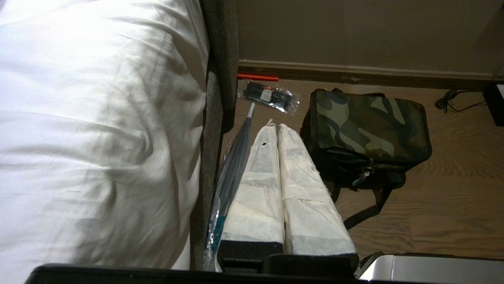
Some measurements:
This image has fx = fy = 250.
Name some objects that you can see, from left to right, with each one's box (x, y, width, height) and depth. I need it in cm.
white duvet: [0, 0, 209, 283]; 23.6 cm
gray folded umbrella: [204, 103, 51, 168]; 77.9 cm
clear plastic packet: [237, 80, 63, 35]; 94.2 cm
camouflage bag: [300, 89, 132, 140]; 66.8 cm
black cable: [435, 89, 51, 24]; 93.0 cm
black box: [483, 84, 21, 42]; 91.0 cm

